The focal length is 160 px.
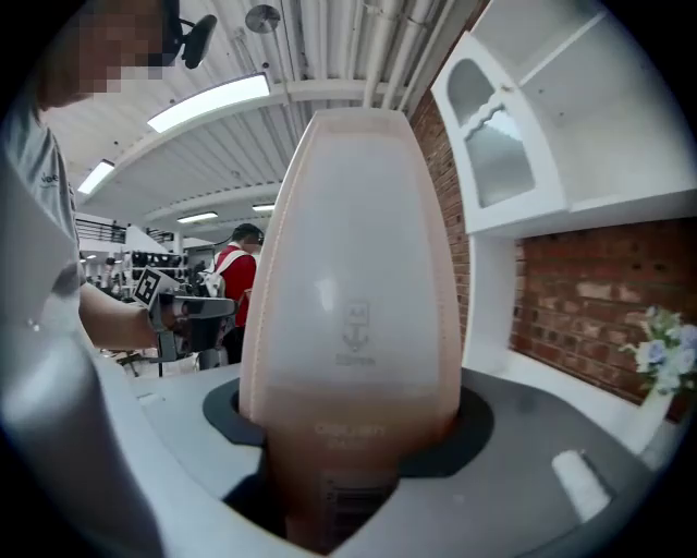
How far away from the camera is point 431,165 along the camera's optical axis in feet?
3.297

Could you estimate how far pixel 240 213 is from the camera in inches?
150.09

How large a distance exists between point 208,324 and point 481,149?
2.410 feet

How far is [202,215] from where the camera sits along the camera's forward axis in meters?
2.811

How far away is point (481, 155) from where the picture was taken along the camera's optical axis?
0.315 m

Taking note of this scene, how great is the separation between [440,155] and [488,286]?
0.998m

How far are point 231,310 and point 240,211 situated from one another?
4785mm

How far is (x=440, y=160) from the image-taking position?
899mm

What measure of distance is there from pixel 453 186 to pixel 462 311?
2.495ft

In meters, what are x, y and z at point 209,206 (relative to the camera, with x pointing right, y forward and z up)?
(-3.142, 2.876, 1.570)

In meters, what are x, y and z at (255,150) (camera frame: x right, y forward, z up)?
(-1.333, 1.812, 1.784)

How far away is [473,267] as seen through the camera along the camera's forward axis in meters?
0.418

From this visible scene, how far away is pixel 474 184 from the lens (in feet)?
1.204

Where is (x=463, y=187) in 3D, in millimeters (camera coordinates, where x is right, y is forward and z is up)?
(352, 408, 271)

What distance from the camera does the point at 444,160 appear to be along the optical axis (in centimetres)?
85.5

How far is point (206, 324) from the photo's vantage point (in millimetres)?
206

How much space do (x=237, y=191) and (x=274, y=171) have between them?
99.7 cm
